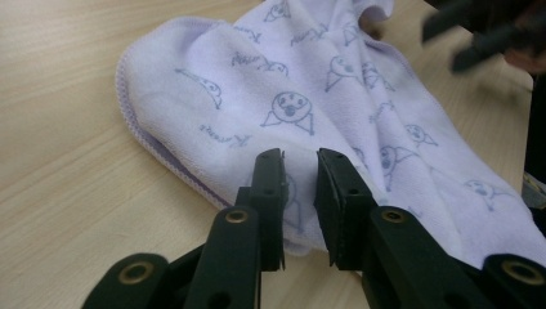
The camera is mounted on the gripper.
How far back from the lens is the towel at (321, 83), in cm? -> 19.8 centimetres
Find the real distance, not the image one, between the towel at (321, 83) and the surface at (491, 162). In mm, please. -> 170 millimetres
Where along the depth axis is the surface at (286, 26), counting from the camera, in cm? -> 22.5 centimetres
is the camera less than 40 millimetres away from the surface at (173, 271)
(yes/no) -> no
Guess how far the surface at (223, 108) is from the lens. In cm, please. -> 15.9 centimetres
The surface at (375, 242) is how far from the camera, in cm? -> 6.6 centimetres
